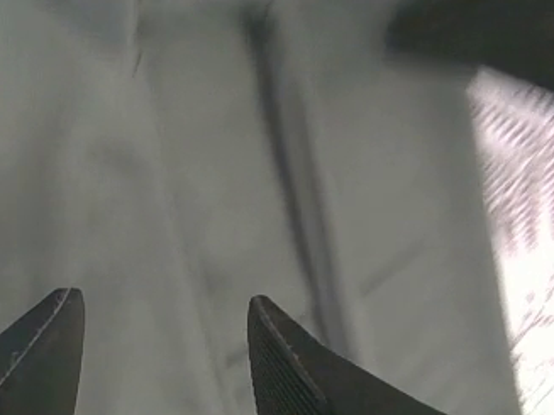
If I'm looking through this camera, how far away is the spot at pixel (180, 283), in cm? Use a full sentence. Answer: The depth of the spot at pixel (180, 283) is 21.7 cm.
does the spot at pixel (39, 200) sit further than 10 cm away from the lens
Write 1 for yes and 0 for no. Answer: 1
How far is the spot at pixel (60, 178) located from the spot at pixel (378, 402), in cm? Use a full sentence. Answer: A string stretched from the spot at pixel (60, 178) to the spot at pixel (378, 402) would measure 12.9 cm.
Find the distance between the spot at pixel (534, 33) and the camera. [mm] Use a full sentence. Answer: In this image, the depth of the spot at pixel (534, 33) is roughly 200 mm.
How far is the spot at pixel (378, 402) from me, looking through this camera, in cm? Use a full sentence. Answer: Seen from the camera, the spot at pixel (378, 402) lies at a depth of 8.7 cm.
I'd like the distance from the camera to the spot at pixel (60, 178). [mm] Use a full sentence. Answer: Looking through the camera, the spot at pixel (60, 178) is about 186 mm away.
